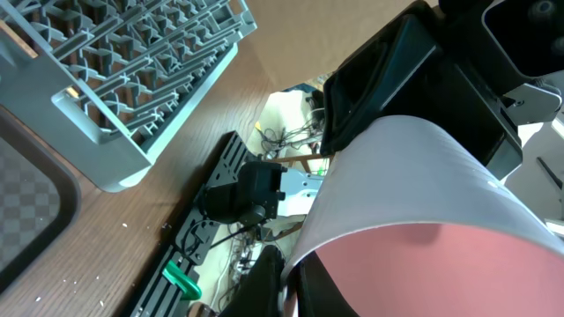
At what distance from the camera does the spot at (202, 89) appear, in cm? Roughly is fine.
I'd estimate 55 cm.
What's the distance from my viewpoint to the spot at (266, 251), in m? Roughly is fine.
0.09 m from the camera.
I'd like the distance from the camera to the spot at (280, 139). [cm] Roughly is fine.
Depth: 288 cm.
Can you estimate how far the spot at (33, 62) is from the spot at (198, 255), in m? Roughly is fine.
Estimated: 0.32 m.
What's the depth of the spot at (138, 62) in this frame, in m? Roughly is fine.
It's 0.40 m away.
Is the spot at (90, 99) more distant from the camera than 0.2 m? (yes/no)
Yes.
